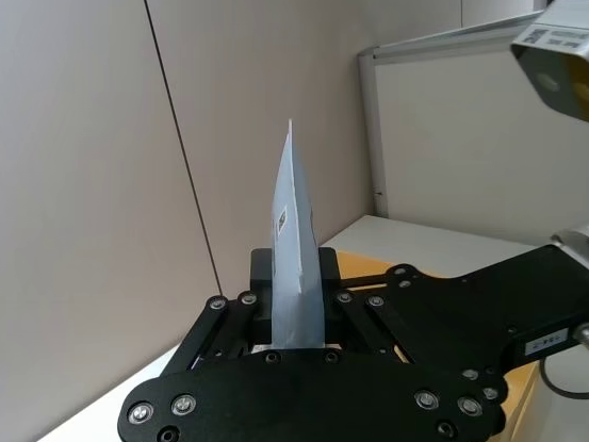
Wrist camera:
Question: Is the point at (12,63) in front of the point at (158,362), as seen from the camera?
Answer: yes

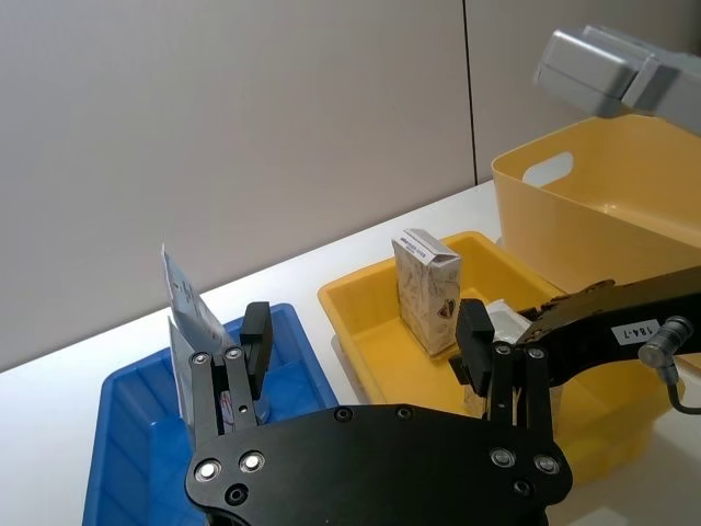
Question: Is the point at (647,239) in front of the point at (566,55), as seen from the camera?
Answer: no

